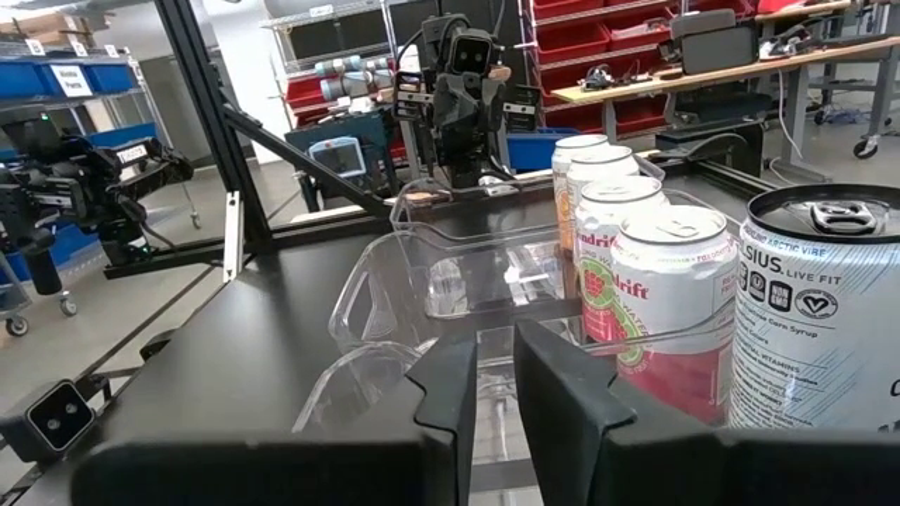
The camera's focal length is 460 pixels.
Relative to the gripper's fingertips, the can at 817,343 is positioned 113 mm right, 25 mm down and 37 mm forward.
